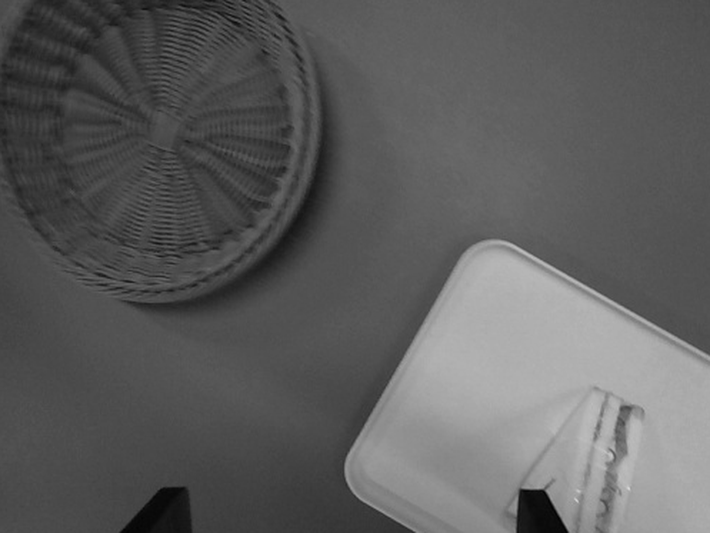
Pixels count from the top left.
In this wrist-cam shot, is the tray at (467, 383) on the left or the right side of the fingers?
right
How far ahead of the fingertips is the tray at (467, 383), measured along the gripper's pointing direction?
approx. 320 millimeters
